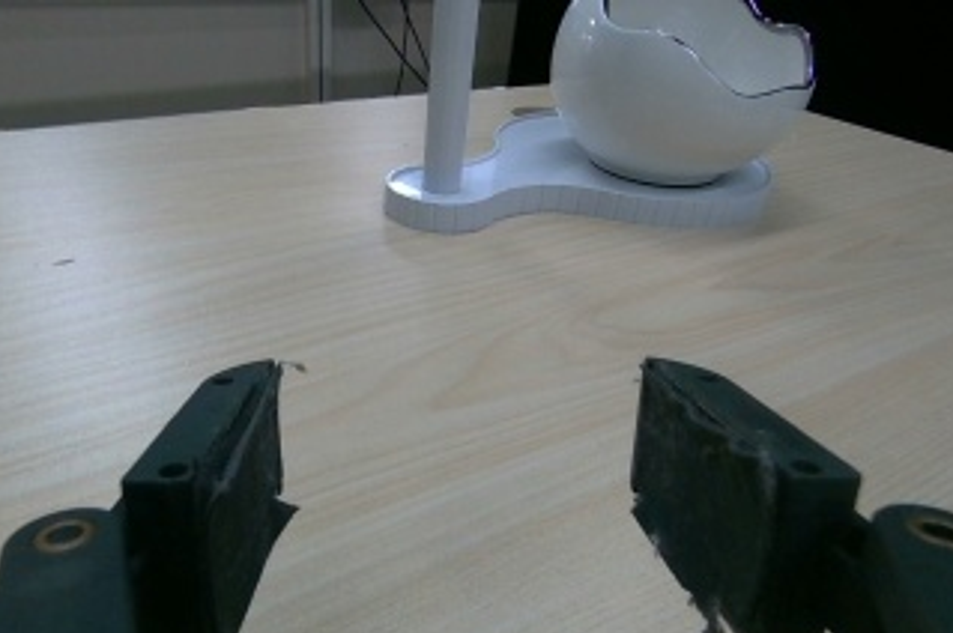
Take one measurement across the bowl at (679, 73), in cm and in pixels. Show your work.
Actual span ~ 12.5 cm
Opposite edges: (554, 92), (811, 92)
Span in pixels = 811 - 554 = 257 px
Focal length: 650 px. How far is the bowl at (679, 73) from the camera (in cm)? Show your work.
Depth = focal length * actual span / span in pixels = 650 * 12.5 / 257 = 31.6 cm
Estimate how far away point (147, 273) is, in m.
0.271
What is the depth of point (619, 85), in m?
0.316
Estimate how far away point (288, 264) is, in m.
0.286
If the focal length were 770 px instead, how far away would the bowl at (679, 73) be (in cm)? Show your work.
Depth = focal length * actual span / span in pixels = 770 * 12.5 / 257 = 37.5 cm
